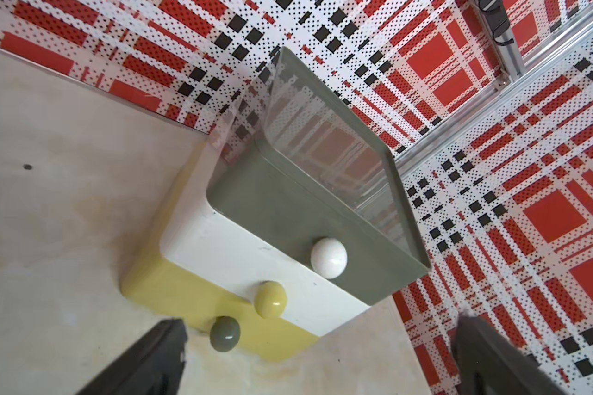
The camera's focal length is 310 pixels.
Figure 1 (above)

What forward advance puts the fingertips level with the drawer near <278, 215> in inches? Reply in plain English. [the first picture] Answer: It's 4.8 in.
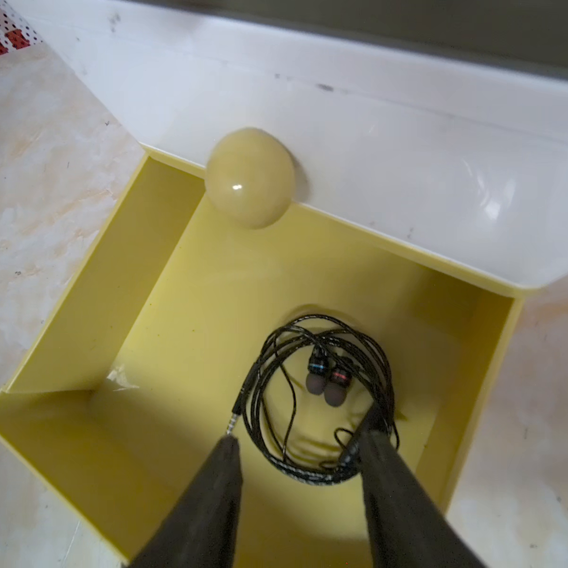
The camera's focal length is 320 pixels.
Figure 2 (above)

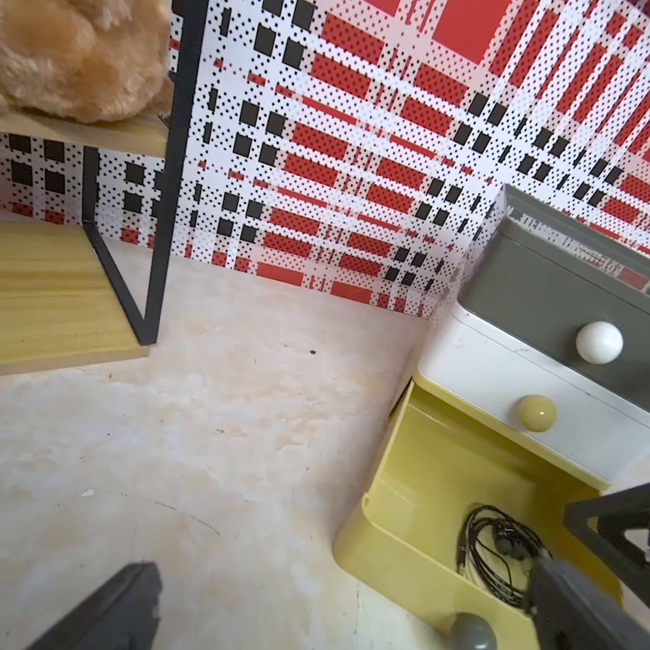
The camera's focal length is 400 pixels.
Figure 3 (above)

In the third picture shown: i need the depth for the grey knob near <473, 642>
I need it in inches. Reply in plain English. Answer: Looks like 9.6 in.
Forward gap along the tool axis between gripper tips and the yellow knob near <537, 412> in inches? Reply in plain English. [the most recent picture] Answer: Roughly 8.1 in.
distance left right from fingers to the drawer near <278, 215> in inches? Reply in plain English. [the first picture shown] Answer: My estimate is 1.1 in to the left.
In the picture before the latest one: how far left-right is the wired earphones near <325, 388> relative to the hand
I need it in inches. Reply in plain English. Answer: 0.5 in to the right, roughly.
